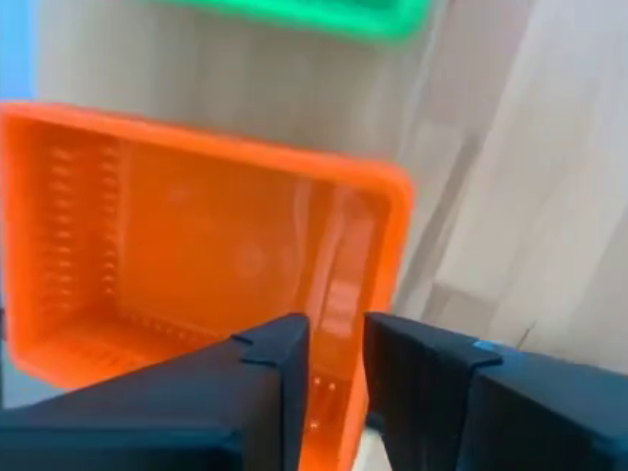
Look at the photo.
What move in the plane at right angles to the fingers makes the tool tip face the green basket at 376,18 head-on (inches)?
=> Right: 0 inches; up: 3 inches
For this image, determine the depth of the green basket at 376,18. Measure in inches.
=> Approximately 5 inches
